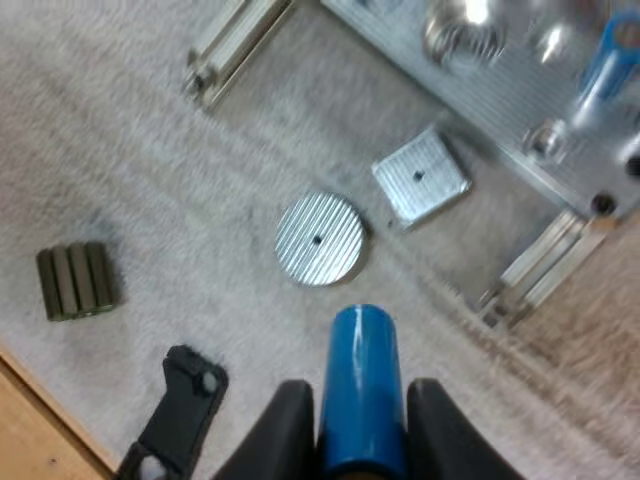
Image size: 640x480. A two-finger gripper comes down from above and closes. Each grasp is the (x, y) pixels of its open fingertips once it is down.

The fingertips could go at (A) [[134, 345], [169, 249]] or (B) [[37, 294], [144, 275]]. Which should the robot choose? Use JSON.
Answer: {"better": "B", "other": "misses"}

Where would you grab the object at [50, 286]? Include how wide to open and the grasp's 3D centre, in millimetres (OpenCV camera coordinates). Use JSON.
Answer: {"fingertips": [[72, 342], [104, 221]], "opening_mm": 78, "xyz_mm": [-149, 20, 383]}

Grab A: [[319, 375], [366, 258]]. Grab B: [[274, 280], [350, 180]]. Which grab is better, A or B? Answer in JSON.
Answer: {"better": "B", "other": "finger_hits_object"}

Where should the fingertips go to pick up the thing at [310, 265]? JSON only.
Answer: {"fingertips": [[304, 300], [349, 185]]}

